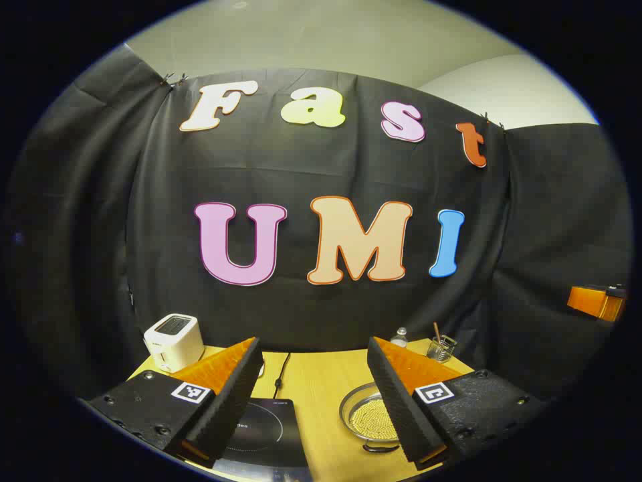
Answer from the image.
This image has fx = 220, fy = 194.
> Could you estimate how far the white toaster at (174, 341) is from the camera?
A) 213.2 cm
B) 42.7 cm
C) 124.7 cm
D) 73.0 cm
B
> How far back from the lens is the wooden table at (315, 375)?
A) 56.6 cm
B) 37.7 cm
A
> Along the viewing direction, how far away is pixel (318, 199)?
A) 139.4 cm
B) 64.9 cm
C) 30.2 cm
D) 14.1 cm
B
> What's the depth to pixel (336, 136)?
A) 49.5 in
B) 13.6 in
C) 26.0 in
C
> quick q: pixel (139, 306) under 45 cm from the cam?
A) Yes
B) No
B
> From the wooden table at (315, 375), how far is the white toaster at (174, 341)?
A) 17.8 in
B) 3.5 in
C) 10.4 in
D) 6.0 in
A
